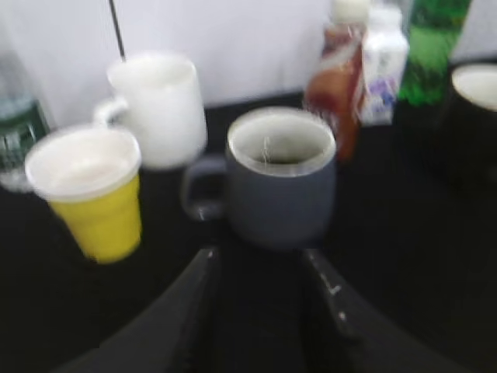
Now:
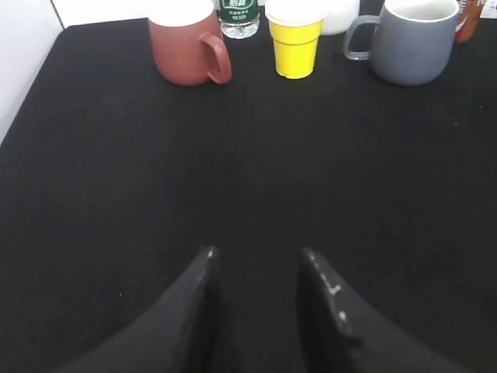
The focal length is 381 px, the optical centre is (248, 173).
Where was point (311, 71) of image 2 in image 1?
[137, 244]
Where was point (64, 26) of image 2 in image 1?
out of view
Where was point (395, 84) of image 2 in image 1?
[268, 252]
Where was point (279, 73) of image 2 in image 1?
[84, 255]
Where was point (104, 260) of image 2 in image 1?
out of view
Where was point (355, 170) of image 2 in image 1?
out of view
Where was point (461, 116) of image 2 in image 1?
[373, 306]
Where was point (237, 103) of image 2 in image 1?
out of view
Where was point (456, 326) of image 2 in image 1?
out of view
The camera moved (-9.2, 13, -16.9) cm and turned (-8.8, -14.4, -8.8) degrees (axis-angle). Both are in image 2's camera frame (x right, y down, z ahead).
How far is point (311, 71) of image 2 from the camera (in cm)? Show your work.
Match in image 1: (137, 244)
Lens distortion: small
With the camera's turn undone = (137, 244) rotated by (8.8, 14.4, 8.8) degrees = (232, 173)
Shift in y = 173 - 71 = 102 px
Pixels from centre = 173 - 173 = 0 px
Depth = (focal length * move down - pixels from centre * move ahead) / shift = (381 * 13 - 0 * (-16.9)) / 102 = (4953 - 0) / 102 = 4953 / 102 = 48.6 cm
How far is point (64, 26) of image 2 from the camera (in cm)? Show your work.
Match in image 1: out of view, so can't triangulate
Depth by eye ~ 62.1 cm
